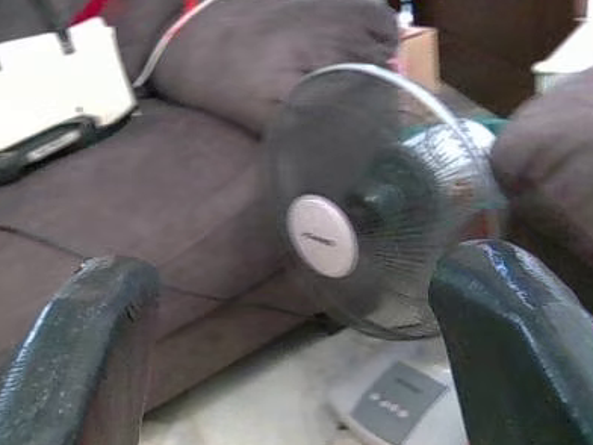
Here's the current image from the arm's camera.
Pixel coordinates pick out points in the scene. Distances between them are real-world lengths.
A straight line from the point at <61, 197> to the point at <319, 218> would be 36.6 cm long.
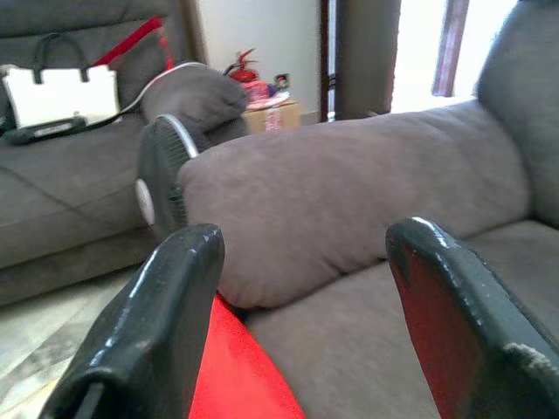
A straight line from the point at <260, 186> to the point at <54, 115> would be 87.8 cm long.
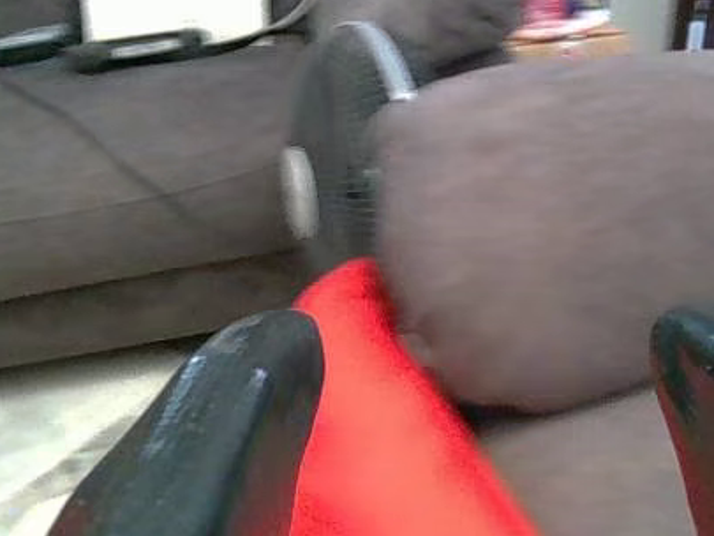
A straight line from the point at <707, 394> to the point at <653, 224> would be 32.9 cm long.
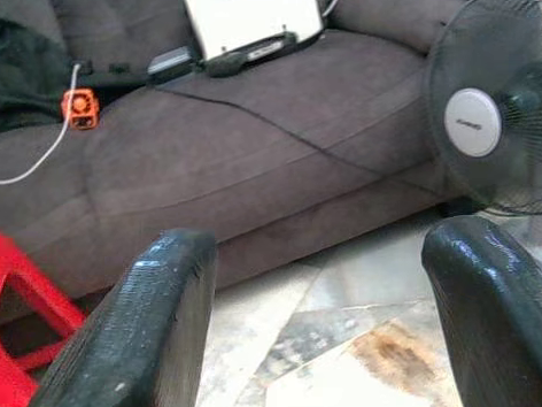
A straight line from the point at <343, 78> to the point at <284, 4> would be 29.4 cm long.
